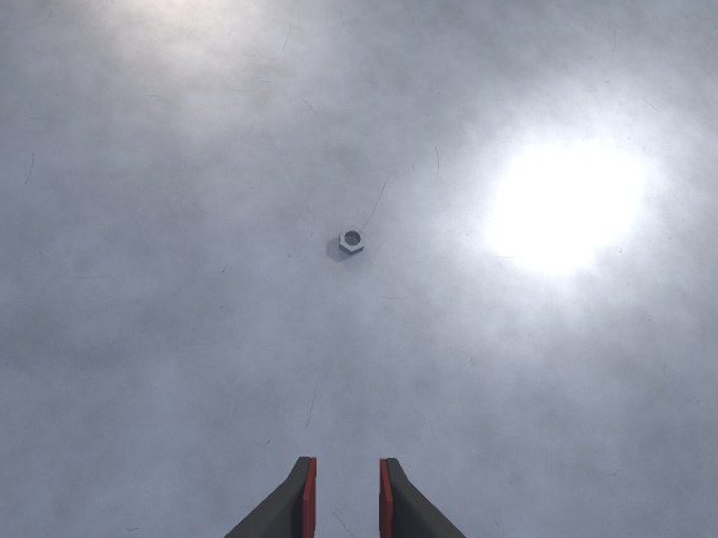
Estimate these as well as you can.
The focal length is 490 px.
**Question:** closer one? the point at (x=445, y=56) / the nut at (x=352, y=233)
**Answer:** the nut at (x=352, y=233)

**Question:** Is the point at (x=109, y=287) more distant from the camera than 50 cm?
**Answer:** no

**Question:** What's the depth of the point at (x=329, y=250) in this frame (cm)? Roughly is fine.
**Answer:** approximately 32 cm

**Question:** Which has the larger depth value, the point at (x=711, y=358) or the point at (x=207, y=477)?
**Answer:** the point at (x=711, y=358)

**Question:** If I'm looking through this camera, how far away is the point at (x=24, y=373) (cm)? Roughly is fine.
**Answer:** approximately 27 cm

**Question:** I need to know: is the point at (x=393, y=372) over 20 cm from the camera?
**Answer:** yes

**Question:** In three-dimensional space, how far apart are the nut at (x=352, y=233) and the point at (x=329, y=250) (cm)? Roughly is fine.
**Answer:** approximately 2 cm

